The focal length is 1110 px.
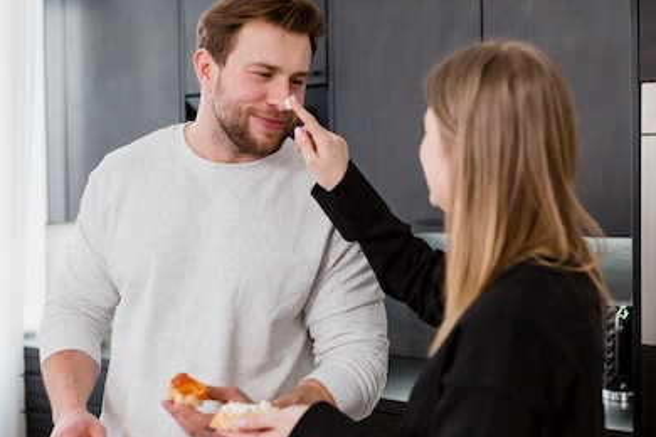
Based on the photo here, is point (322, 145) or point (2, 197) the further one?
point (2, 197)

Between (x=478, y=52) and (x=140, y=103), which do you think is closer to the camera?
(x=478, y=52)

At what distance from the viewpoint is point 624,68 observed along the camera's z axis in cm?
286

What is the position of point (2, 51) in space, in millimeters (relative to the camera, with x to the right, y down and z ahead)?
(-1176, -605, 3962)

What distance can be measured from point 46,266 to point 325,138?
2895 mm

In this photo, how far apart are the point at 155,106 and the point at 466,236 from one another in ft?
8.79

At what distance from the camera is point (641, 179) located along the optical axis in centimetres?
264

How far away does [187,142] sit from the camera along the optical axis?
2.02m

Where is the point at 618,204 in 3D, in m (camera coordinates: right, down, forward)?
(0.75, -0.04, 2.89)

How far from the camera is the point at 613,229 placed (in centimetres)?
292

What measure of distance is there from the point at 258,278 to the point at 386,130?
152 centimetres

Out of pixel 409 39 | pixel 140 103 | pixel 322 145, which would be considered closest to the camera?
pixel 322 145

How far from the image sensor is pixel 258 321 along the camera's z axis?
73.5 inches

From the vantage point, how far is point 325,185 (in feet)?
6.04

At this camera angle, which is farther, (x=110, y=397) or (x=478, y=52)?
(x=110, y=397)

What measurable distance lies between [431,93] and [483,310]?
29cm

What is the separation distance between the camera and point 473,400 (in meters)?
1.24

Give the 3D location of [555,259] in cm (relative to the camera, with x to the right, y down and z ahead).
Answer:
(27, 5, 133)

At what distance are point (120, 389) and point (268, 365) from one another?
27 centimetres

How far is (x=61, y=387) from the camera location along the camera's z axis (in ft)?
6.14

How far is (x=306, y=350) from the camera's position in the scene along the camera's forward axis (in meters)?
1.96

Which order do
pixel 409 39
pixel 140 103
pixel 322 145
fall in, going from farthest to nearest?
pixel 140 103 > pixel 409 39 > pixel 322 145

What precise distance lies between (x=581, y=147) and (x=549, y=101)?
5.40 feet
